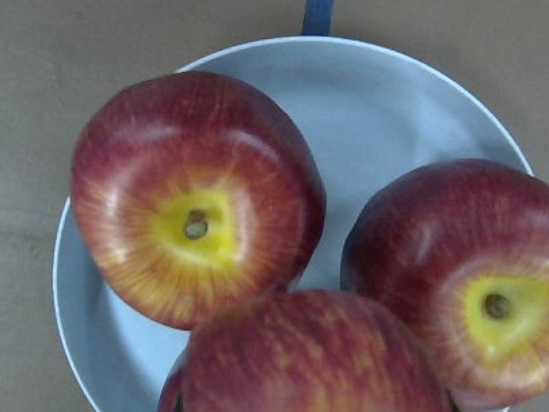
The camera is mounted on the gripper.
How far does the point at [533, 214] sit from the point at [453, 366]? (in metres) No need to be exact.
Somewhere around 0.05 metres.
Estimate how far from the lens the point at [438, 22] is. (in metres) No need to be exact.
Estimated at 0.23 metres.
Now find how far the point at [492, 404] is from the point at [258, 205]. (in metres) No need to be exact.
Looks like 0.09 metres.
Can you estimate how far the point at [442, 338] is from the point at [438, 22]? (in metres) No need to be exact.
Estimated: 0.12 metres.
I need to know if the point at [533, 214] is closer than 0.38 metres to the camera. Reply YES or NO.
YES
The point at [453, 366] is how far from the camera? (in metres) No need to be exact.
It's 0.18 metres away.
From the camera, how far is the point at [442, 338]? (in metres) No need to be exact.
The camera is 0.18 metres from the point at [442, 338].
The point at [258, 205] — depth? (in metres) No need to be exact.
The depth is 0.17 metres.
